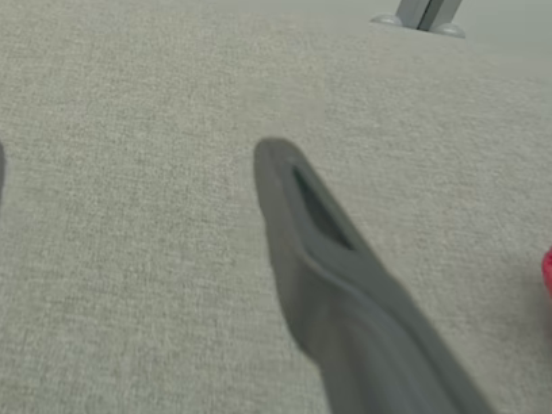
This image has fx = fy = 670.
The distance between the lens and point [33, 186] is 24 centimetres.
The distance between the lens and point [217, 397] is 20 centimetres.
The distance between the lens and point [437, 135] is 33 centimetres.
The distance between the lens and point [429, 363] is 7 centimetres.
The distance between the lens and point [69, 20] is 34 centimetres.
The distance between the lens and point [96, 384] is 19 centimetres.
